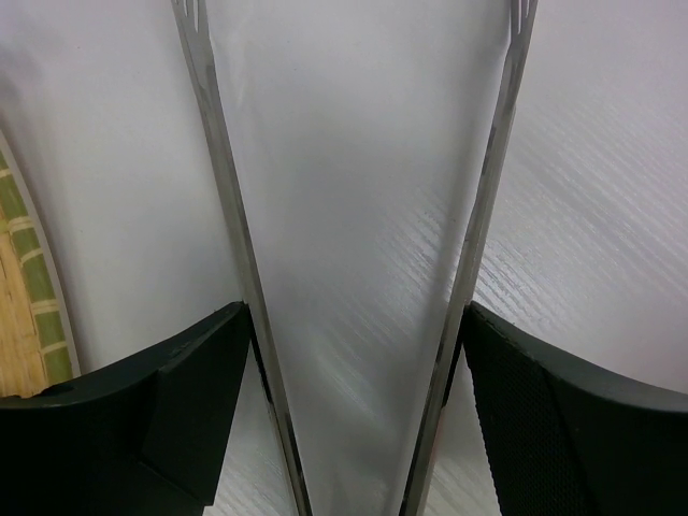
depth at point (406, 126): 15.9 cm
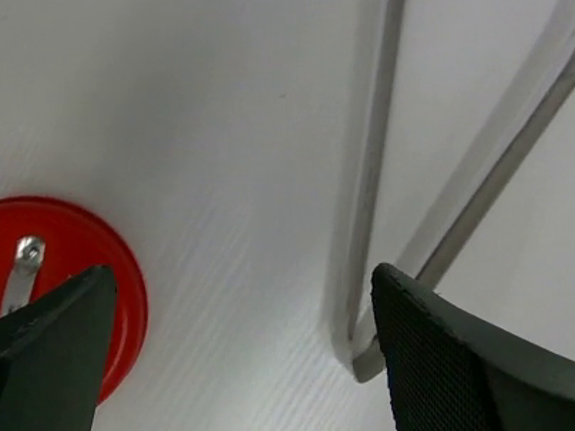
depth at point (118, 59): 25.8 cm
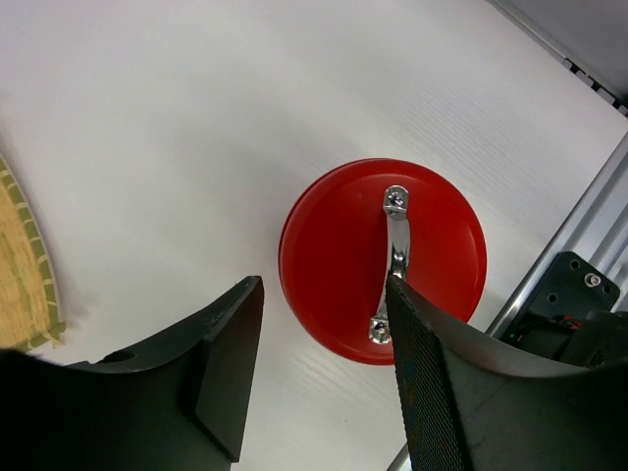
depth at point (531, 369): 6.4 cm
